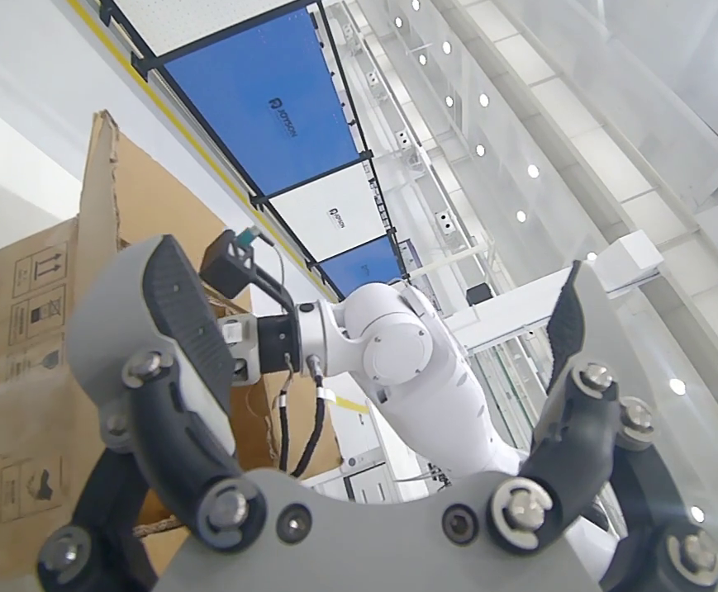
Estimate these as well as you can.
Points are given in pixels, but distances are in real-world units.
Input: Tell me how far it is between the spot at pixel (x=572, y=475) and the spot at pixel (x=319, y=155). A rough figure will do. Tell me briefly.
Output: ~331 centimetres
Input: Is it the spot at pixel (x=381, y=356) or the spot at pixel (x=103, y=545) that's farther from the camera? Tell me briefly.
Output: The spot at pixel (x=381, y=356) sits farther back.
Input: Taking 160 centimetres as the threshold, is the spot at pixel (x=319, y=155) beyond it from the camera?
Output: Yes
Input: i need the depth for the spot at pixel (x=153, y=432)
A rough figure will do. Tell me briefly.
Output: 8 centimetres or so.
